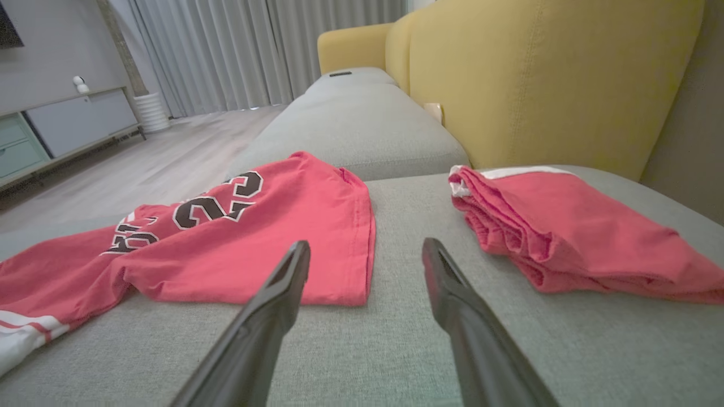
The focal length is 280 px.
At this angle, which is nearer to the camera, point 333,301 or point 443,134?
point 333,301

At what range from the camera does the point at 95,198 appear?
4.902 ft

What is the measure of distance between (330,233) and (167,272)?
5.64 inches

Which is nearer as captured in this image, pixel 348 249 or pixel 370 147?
pixel 348 249

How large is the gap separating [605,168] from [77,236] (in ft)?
2.606

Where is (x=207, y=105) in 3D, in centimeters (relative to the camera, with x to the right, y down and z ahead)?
(-193.0, -150.4, 343.5)

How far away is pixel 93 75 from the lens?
7.920 feet

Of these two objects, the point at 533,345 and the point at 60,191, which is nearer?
the point at 533,345

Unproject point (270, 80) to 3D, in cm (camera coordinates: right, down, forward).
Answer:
(-110.3, -174.9, 331.3)

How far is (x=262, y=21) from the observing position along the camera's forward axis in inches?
117.89

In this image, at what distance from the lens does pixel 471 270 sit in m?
0.221

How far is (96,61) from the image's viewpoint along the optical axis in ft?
8.017

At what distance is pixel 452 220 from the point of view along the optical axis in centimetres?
28.4

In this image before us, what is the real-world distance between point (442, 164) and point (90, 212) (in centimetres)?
170.4

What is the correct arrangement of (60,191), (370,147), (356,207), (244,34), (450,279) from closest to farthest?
(450,279) < (356,207) < (370,147) < (60,191) < (244,34)

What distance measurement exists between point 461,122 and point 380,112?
23.5cm

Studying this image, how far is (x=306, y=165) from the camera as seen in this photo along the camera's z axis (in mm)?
373

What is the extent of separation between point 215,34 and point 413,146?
3598mm

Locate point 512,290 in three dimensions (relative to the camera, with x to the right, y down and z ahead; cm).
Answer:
(10.9, 4.6, 20.2)

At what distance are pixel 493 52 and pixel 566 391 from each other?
0.562m

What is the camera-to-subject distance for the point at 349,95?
1066 millimetres

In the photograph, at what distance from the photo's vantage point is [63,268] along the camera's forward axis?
0.250 meters

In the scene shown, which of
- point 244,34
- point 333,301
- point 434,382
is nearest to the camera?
point 434,382
